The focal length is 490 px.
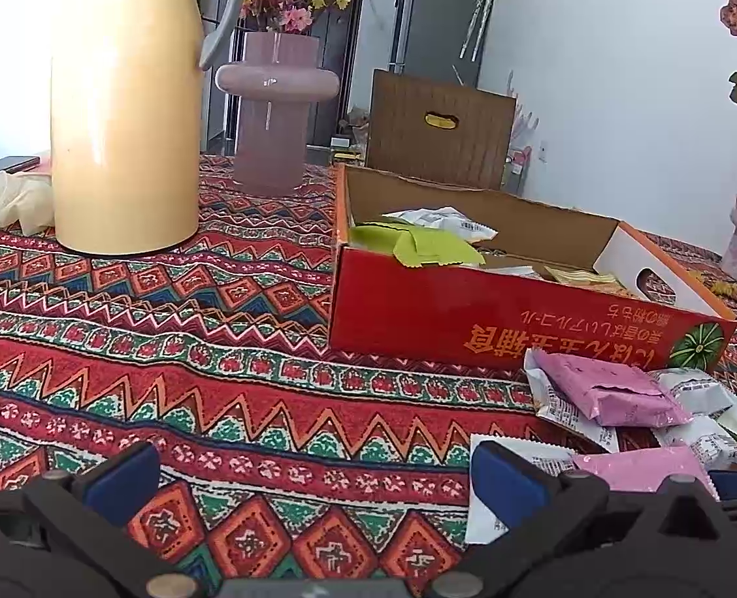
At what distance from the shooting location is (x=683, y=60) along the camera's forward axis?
1049 millimetres

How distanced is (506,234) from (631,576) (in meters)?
0.479

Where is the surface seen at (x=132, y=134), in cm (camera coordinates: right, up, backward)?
(-18.0, 13.2, -33.3)

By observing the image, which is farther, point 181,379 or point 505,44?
point 505,44

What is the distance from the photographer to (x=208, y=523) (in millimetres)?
177

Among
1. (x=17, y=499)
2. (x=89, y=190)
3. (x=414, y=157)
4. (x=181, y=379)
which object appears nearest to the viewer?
(x=17, y=499)

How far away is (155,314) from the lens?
306mm

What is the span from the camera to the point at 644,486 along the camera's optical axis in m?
0.206

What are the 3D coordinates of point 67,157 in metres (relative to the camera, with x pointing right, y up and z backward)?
(-0.239, 0.120, -0.329)

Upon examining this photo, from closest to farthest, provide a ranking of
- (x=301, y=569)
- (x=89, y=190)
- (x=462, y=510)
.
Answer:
(x=301, y=569) < (x=462, y=510) < (x=89, y=190)

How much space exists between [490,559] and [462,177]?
4.312ft

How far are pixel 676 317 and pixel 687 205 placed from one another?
103.6 cm

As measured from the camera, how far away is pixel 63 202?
349 mm

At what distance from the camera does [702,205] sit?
3.349ft

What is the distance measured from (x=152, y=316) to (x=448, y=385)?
198 millimetres

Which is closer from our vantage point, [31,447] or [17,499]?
[17,499]

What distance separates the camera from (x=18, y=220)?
39.8 cm

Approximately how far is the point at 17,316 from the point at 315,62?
44.2 centimetres

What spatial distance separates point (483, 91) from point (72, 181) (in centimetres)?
116.0

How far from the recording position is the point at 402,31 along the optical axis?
279.9 centimetres

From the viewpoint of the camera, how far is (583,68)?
64.26 inches

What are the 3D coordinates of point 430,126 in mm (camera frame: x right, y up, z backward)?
(175, 465, -1258)

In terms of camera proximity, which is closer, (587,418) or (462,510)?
(462,510)
